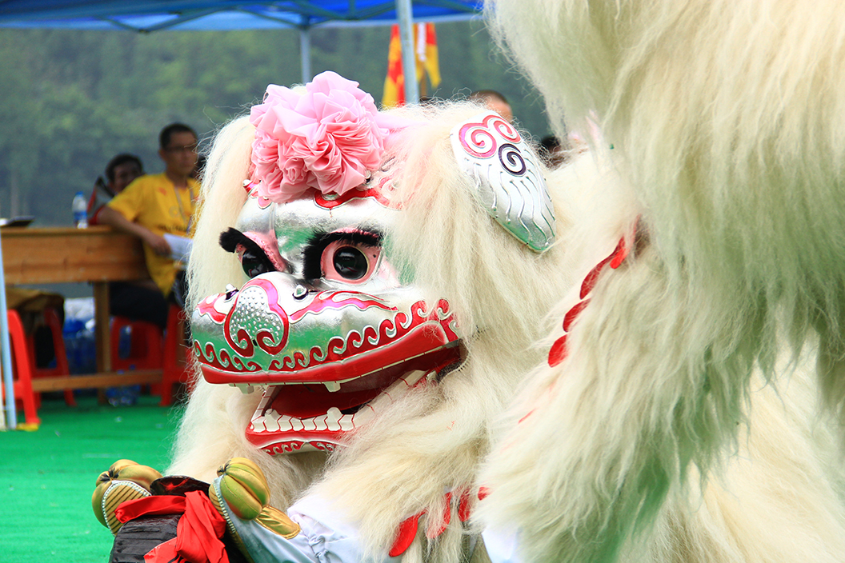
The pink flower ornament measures 0.24 m across.
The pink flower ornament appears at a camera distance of 2.80 m.
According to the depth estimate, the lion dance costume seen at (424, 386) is 2.85 m from the camera.
